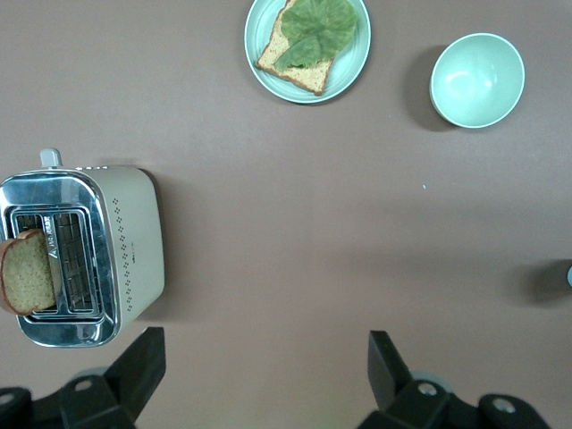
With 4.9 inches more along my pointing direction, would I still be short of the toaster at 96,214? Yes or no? Yes
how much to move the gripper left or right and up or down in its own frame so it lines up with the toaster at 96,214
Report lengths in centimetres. Left: 24.0 centimetres / up: 4.3 centimetres
